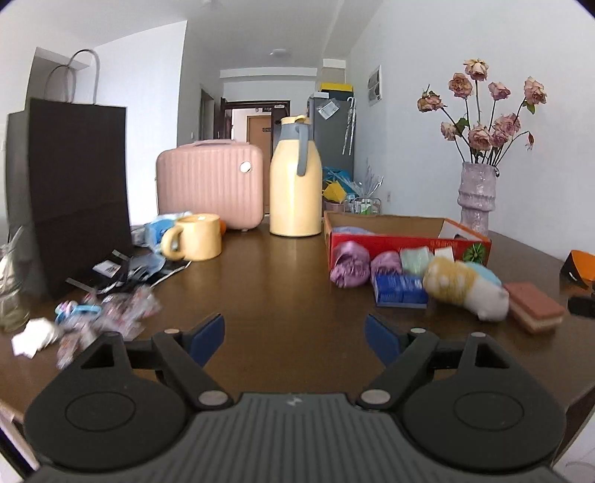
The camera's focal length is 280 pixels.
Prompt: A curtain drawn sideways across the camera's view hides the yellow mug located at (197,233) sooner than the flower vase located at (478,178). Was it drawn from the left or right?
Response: left

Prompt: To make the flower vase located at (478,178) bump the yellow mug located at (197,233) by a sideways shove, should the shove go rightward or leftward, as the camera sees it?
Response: leftward

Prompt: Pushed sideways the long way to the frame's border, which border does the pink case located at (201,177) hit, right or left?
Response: right

